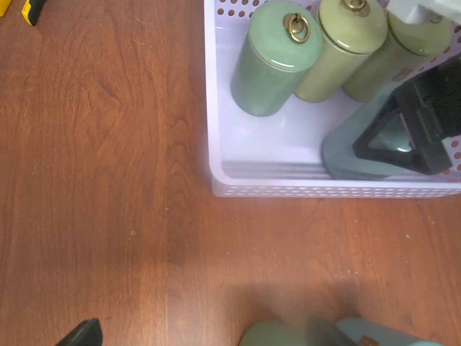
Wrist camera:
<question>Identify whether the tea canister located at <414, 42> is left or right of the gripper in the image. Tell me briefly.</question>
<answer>Right.</answer>
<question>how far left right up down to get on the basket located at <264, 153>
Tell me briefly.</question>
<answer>7.7 centimeters to the right and 0.4 centimeters up.</answer>
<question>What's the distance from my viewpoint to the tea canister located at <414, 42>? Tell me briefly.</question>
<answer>24.8 centimeters from the camera.</answer>
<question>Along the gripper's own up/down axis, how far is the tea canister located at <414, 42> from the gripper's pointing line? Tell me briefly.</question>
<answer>I'd say 12.1 centimeters up.</answer>
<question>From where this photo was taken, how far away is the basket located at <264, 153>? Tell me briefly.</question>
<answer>Roughly 29.4 centimeters.</answer>
